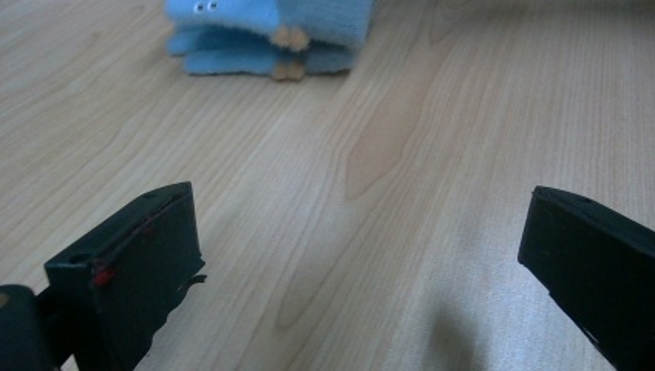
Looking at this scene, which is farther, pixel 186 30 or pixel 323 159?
pixel 186 30

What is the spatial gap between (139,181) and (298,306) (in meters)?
0.098

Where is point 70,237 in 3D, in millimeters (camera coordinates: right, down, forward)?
(-109, 22, 141)

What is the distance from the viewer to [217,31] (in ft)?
0.681

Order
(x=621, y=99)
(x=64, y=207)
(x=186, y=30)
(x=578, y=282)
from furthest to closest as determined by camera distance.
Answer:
(x=186, y=30)
(x=621, y=99)
(x=64, y=207)
(x=578, y=282)

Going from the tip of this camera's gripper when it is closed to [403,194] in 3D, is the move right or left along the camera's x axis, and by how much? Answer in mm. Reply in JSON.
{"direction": "right", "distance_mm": 23}

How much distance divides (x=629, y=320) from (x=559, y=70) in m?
0.174

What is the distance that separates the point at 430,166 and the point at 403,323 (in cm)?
7.2

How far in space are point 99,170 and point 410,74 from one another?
17.2cm

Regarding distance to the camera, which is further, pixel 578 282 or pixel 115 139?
pixel 115 139

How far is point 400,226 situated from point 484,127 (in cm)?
7.3

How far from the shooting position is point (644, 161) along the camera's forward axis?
0.149 m

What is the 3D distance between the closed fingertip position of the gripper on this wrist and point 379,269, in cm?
2.9

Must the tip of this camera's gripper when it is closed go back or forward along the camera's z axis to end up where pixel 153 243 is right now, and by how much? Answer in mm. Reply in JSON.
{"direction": "back", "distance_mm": 45}

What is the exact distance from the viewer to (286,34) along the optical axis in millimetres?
174

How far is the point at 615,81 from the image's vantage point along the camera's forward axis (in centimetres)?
18.1

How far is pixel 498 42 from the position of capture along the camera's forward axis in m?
0.208

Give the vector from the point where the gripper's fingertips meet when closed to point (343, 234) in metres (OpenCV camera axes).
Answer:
(-0.003, 0.012, 0.022)

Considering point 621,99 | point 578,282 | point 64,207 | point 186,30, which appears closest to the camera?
point 578,282

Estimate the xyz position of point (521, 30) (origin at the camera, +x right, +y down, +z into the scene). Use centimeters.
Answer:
(12.5, -10.1, 21.5)

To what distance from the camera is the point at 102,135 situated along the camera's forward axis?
0.177 meters

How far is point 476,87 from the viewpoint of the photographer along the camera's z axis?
0.605ft

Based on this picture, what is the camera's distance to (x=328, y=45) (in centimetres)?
18.3

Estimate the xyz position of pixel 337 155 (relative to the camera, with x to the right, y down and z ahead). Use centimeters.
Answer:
(0.5, -1.5, 16.0)

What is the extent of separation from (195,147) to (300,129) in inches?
2.11

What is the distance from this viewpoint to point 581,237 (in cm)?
7.1

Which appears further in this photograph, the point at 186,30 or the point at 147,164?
the point at 186,30
